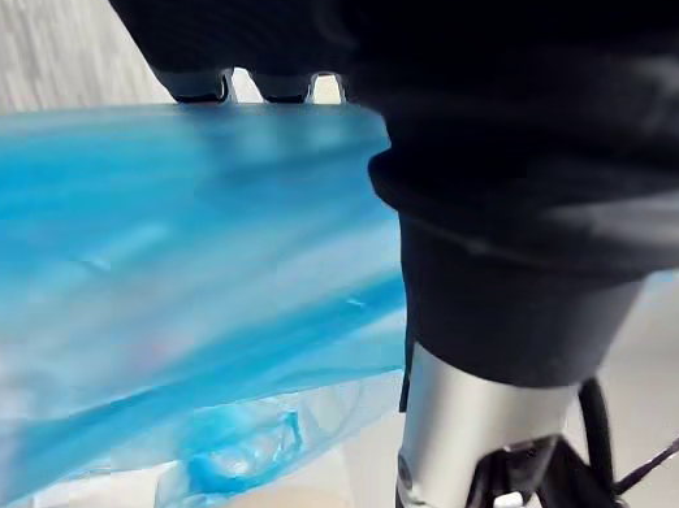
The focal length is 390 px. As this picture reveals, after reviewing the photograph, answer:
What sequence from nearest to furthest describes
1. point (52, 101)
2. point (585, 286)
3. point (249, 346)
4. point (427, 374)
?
1. point (585, 286)
2. point (427, 374)
3. point (249, 346)
4. point (52, 101)

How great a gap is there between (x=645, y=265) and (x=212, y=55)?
0.079 meters

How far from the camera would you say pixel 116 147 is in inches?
3.29

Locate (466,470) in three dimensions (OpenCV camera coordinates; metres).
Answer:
(0.030, 0.051, 0.090)

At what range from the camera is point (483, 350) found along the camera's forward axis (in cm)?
7.4

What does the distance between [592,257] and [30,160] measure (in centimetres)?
10.0

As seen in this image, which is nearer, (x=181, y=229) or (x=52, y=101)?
(x=181, y=229)

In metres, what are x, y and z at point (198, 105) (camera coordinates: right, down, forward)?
(-0.030, -0.032, 0.087)

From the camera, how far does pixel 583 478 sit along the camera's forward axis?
0.657 feet

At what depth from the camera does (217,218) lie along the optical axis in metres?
0.098

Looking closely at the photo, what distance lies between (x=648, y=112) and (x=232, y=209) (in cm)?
8.3

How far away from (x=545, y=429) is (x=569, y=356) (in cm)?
2.6

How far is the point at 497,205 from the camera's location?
0.056 metres

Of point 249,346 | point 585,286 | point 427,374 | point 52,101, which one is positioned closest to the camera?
point 585,286

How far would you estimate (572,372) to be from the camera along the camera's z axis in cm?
7.4

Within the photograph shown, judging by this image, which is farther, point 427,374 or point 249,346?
point 249,346

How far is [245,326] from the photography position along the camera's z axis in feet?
0.368

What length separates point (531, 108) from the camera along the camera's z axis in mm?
48

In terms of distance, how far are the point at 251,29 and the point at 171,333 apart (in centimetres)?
7.5

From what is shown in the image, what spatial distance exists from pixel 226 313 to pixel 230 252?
0.018 metres

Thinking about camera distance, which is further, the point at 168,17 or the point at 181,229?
the point at 181,229

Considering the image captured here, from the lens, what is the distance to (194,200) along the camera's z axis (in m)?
0.094

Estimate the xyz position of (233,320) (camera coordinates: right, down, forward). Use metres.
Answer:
(-0.029, 0.018, 0.110)
